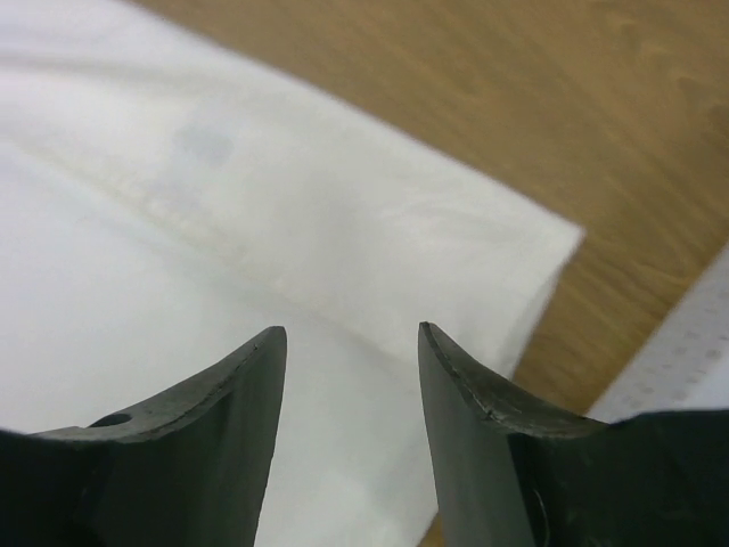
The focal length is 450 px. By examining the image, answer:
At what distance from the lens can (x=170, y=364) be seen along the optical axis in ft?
0.81

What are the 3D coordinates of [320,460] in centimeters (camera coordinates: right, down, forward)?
(-2.6, 10.3, 25.1)

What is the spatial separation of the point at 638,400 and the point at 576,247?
89mm

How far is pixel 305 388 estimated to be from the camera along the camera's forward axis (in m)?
0.25

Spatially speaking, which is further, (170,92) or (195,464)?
(170,92)

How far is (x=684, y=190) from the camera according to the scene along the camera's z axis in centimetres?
24.7

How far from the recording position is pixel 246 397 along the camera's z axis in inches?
3.87

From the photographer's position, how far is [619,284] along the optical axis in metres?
0.25

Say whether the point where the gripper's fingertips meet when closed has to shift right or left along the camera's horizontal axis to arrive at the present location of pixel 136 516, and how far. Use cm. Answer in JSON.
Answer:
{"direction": "left", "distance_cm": 2.5}

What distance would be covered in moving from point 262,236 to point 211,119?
0.07 m

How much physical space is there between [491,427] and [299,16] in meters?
0.24

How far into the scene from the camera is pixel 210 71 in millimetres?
236

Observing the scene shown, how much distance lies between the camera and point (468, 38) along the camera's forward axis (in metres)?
0.24

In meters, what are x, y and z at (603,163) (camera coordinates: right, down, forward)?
(0.130, -0.062, 0.246)

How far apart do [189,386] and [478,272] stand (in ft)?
0.59

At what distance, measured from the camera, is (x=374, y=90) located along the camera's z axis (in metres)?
0.24

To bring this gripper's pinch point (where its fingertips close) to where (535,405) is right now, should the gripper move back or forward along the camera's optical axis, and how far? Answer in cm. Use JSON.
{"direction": "back", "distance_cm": 6.8}

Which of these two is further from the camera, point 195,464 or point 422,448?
point 422,448

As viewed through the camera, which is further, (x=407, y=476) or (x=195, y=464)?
(x=407, y=476)

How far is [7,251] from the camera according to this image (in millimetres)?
243

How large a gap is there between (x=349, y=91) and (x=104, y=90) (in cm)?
12.9

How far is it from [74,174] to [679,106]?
0.33 m

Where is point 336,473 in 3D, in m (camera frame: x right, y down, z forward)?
(-0.017, 0.110, 0.251)

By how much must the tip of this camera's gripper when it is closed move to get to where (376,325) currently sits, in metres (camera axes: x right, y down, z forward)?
(0.010, 0.007, 0.094)

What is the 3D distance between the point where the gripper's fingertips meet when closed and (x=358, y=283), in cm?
9.4
